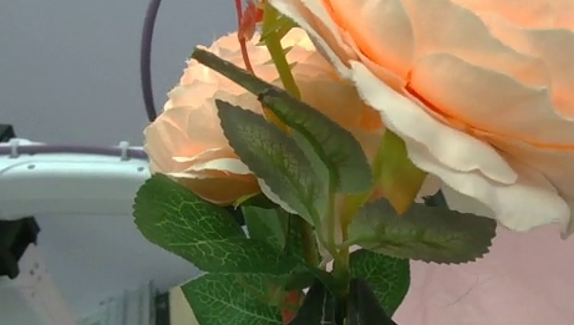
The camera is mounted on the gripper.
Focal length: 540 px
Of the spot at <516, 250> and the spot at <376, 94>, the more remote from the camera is the spot at <516, 250>.
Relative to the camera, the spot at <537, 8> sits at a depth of 8.8 cm.
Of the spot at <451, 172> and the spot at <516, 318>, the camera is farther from the spot at <516, 318>.
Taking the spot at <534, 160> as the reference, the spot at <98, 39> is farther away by 69.7 cm.
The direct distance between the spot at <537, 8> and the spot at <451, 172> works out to 3.2 cm.
